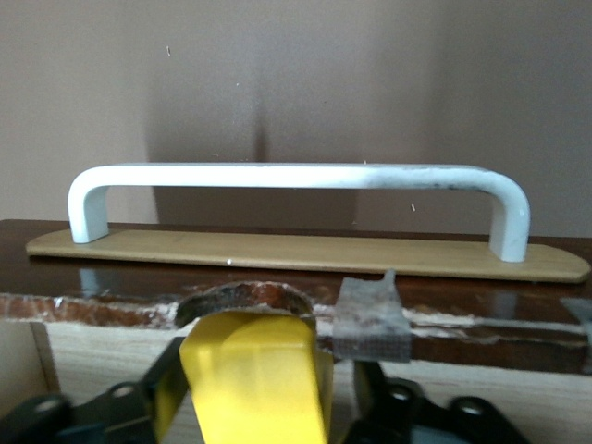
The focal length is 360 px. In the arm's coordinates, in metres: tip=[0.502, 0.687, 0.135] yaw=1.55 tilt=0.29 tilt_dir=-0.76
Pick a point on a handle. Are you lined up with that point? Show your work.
Handle: pixel (296, 177)
Where the gripper would land: (274, 353)
Offset right in the image: about 0.014 m
Offset up in the image: about 0.085 m
Image right, in the arm's axes = (cos(yaw), sin(yaw)) = (cos(1.55), sin(1.55)) = (0.021, 1.000)
Image up, in the arm's axes = (-sin(yaw), cos(yaw)) = (-1.000, 0.021)
Move = offset right * image right + offset up * image up = 0.014 * (0.021, 1.000) + 0.085 * (-1.000, 0.021) = (-0.085, 0.016) m
Target = tip + move = (0.502, 0.687) + (-0.085, 0.016) = (0.417, 0.703) m
Length of the move = sqrt((-0.085)^2 + 0.016^2) = 0.086 m
Lined up (within 0.02 m)? 0.086 >= 0.02, so no
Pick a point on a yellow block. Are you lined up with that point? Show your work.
Yellow block: pixel (254, 379)
Where the gripper would land: (274, 353)
Offset right in the image: about 0.003 m
Offset up in the image: about 0.016 m (as if seen from straight overhead; perspective puts the point's pixel below the landing spot)
Image right, in the arm's axes = (cos(yaw), sin(yaw)) = (cos(1.55), sin(1.55)) = (0.021, 1.000)
Image up, in the arm's axes = (-sin(yaw), cos(yaw)) = (-1.000, 0.021)
Move = offset right * image right + offset up * image up = 0.003 * (0.021, 1.000) + 0.016 * (-1.000, 0.021) = (-0.016, 0.003) m
Target = tip + move = (0.502, 0.687) + (-0.016, 0.003) = (0.486, 0.690) m
Length of the move = sqrt((-0.016)^2 + 0.003^2) = 0.016 m
Lined up (within 0.02 m)? 0.016 < 0.02, so yes
